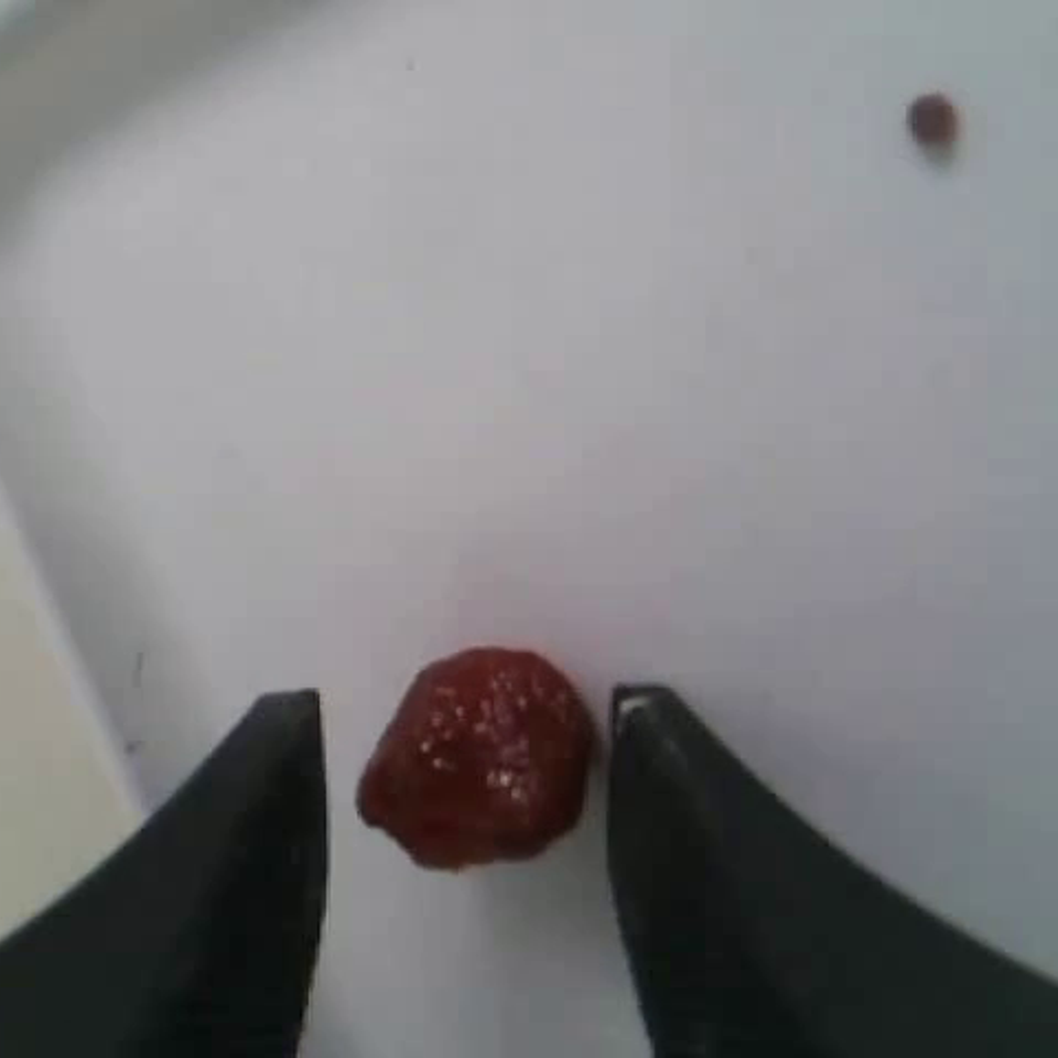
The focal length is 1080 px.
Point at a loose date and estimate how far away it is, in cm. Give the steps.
Pixel: (479, 757)
Endpoints: (428, 868), (547, 660)
Span in the image = √((547 − 428)² + (868 − 660)²) = 240 px
Actual span ≈ 2.7 cm
Distance from the camera = focal length × actual span ÷ span in the image = 1080 × 2.7 ÷ 240 = 12.2 cm
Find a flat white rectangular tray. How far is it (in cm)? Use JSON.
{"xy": [305, 331], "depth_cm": 13.0}
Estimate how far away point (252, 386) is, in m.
0.136
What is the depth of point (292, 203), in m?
0.125
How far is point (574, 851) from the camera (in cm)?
13.6
